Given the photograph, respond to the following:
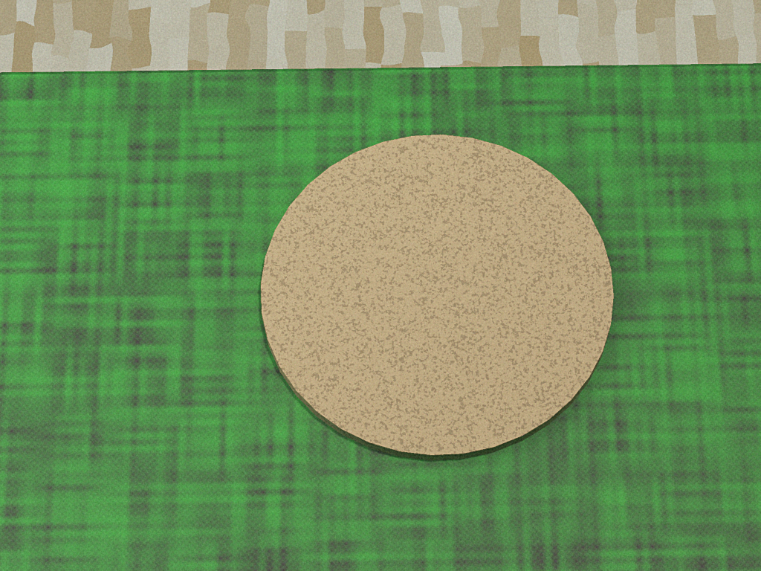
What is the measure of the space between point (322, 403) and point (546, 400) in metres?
0.06

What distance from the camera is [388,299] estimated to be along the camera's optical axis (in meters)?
0.67

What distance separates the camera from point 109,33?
1556 mm

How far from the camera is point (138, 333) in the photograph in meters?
0.67

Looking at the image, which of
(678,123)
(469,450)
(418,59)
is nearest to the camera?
(469,450)

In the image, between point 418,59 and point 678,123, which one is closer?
point 678,123

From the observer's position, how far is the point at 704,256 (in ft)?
2.23

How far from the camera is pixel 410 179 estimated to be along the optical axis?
0.69m

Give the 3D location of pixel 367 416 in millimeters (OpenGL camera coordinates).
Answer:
(-3, -34, -656)

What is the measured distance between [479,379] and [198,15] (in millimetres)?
933

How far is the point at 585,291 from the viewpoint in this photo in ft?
2.20

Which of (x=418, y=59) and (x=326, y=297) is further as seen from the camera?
(x=418, y=59)

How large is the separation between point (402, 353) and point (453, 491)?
0.04 metres

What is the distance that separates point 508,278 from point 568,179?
0.04 m

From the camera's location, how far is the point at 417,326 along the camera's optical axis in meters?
0.67

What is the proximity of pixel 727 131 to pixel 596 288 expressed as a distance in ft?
0.21

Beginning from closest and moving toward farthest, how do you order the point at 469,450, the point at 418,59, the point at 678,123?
the point at 469,450, the point at 678,123, the point at 418,59

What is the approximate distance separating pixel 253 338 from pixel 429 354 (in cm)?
4.8

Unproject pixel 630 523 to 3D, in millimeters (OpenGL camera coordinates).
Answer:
(65, -62, -647)

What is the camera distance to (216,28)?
1557mm

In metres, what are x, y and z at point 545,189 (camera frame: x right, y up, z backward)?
(0.045, 0.026, -0.683)

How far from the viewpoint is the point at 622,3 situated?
1.56 metres

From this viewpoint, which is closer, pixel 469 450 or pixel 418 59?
pixel 469 450
